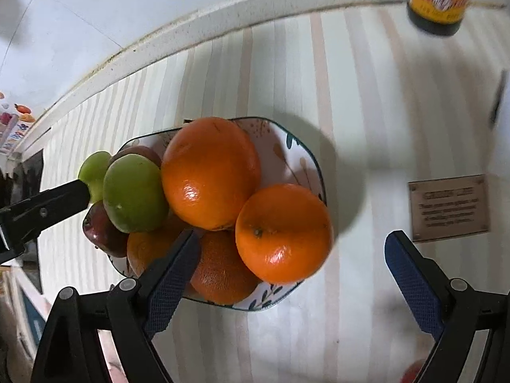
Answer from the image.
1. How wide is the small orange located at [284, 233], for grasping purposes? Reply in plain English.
57 mm
